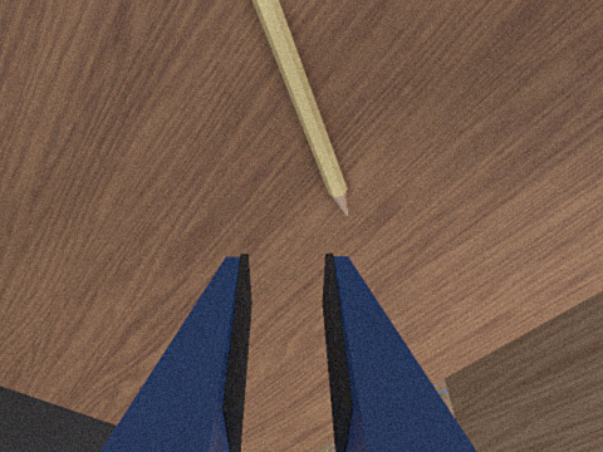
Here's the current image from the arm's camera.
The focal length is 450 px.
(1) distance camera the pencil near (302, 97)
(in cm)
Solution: Roughly 16.3 centimetres from the viewpoint.
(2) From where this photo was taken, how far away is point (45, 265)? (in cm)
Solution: 22.9 centimetres or so.
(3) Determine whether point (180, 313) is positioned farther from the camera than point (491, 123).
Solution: Yes
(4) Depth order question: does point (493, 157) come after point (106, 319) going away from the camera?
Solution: No
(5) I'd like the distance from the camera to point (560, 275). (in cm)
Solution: Somewhere near 22.9 centimetres.
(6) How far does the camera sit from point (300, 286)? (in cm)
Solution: I'd say 23.7 centimetres.
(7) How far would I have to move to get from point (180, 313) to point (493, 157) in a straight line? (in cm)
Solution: Around 17.9 centimetres, point to point.
